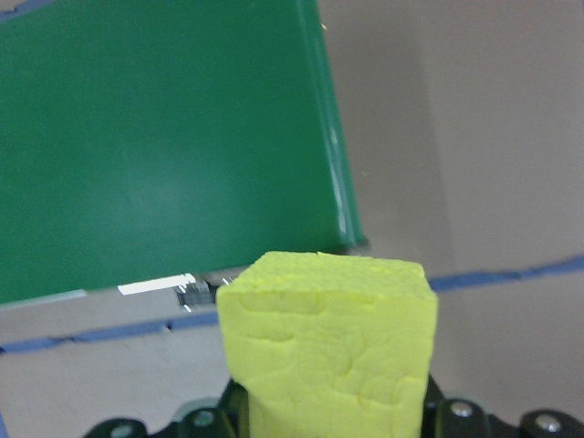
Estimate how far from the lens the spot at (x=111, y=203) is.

0.219 meters

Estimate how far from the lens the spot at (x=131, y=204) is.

0.217 meters

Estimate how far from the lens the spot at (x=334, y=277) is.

0.127 meters

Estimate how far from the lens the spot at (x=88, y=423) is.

0.345 meters

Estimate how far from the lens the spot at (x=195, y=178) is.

0.207 meters

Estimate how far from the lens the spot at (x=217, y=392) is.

0.315 meters

